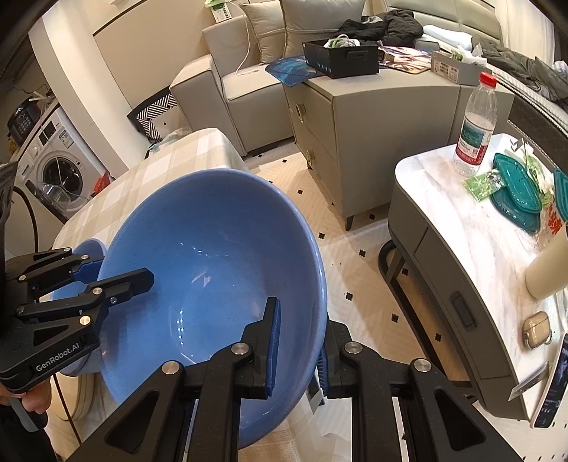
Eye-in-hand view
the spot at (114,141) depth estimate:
39.2 inches
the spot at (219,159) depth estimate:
15.0 inches
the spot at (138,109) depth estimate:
48.6 inches
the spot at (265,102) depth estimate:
34.7 inches
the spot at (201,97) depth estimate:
30.5 inches
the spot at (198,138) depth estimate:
18.2 inches
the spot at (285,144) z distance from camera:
43.9 inches
